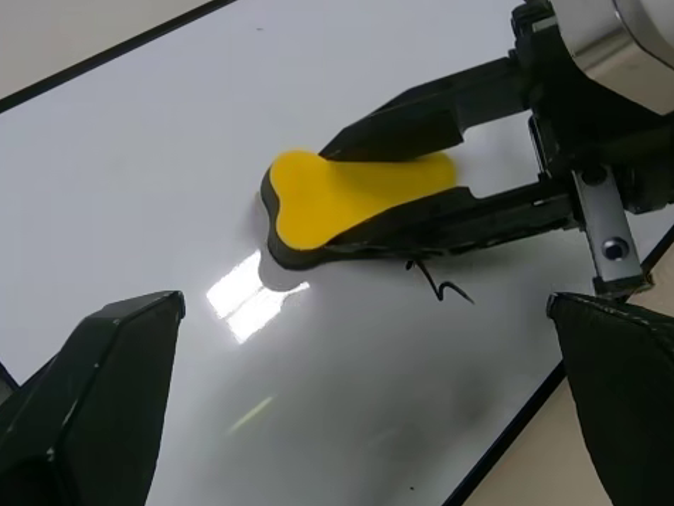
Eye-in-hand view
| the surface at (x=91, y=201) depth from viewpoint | 7 inches. |
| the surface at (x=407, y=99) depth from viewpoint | 7 inches. |
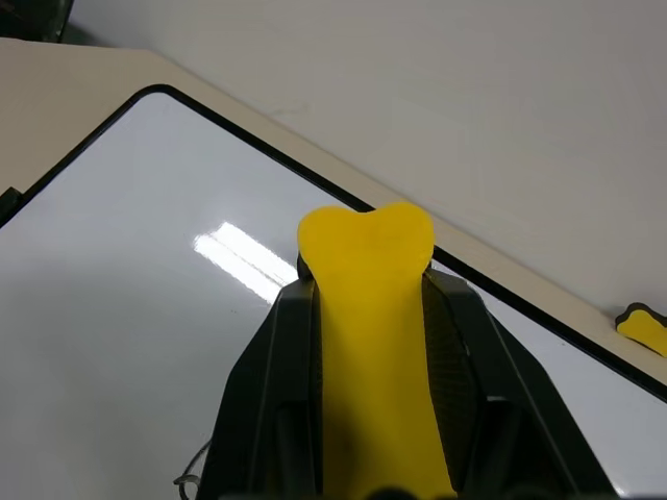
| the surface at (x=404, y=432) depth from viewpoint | 3 inches. |
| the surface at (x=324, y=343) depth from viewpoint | 4 inches. |
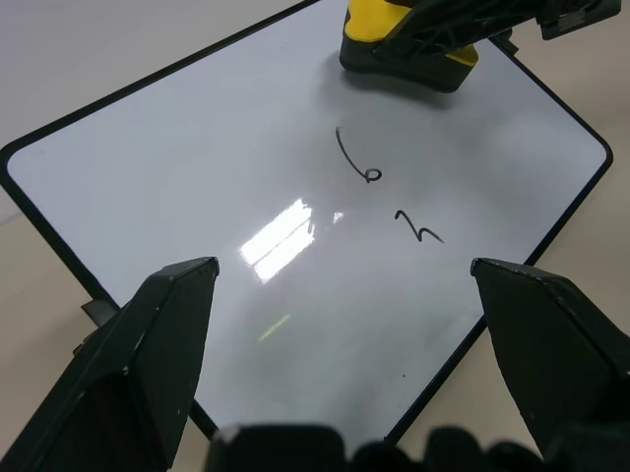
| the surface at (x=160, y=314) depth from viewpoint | 3 inches. |
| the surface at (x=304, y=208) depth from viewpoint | 7 inches. |
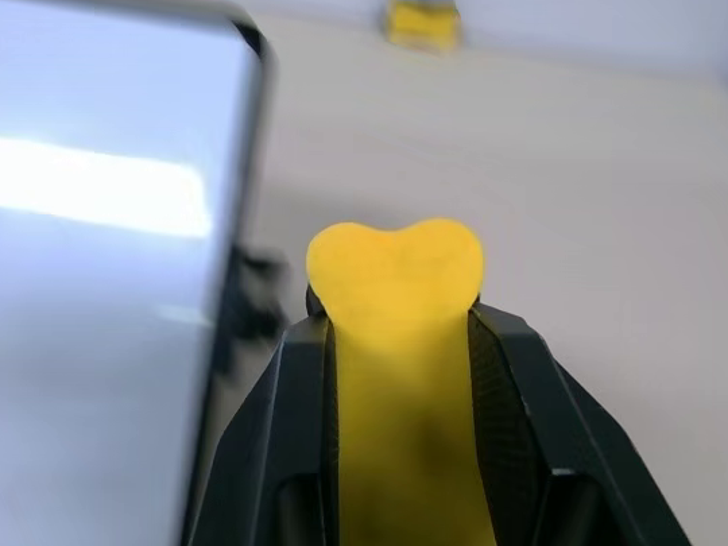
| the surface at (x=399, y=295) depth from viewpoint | 4 inches. |
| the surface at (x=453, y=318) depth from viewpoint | 4 inches. |
